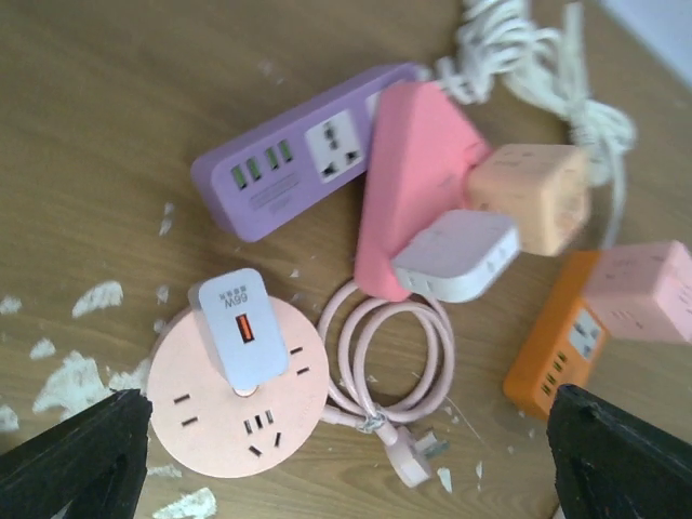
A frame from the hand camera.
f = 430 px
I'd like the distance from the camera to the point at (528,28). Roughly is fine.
33 centimeters
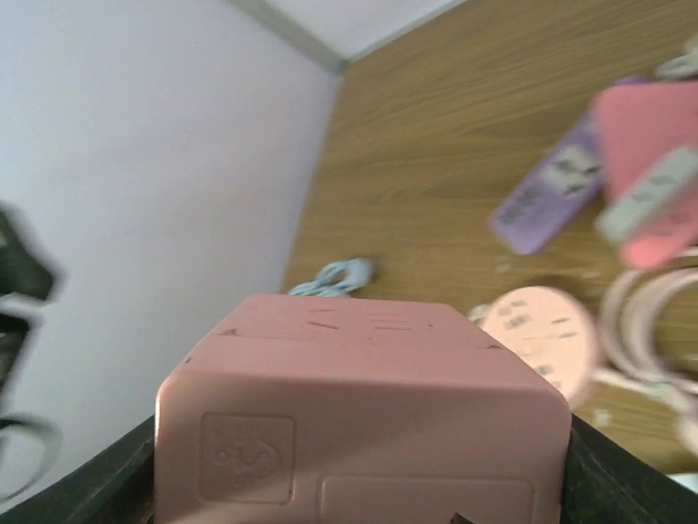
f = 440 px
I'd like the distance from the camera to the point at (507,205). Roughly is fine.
39 centimeters
